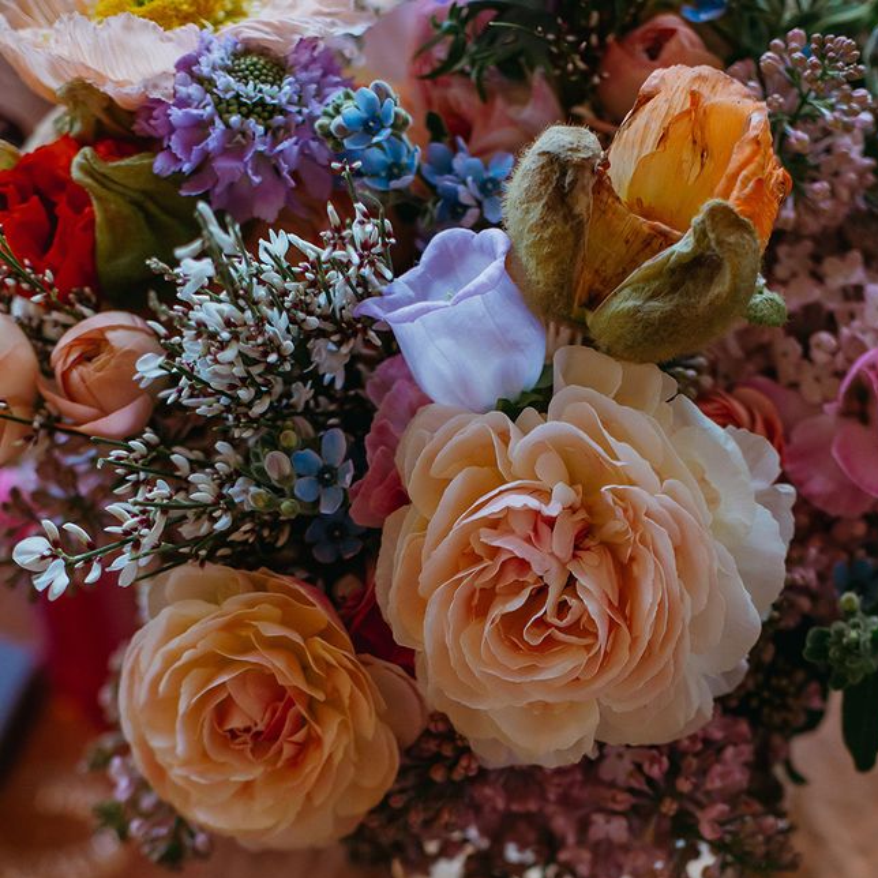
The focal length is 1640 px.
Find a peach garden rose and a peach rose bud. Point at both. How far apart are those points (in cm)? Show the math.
Peach garden rose: pixel (581, 565), depth: about 36.3 cm
Peach rose bud: pixel (261, 709), depth: about 39.6 cm
Gap across the image: about 8.4 cm
Depth gap = 39.6 - 36.3 = 3.3 cm
Straight-line distance = sqrt(gap across the image^2 + depth gap^2) = sqrt(8.4^2 + 3.3^2) = 9.0 cm
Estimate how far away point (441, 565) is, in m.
0.365
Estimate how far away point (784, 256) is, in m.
0.447
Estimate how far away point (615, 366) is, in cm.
36.9
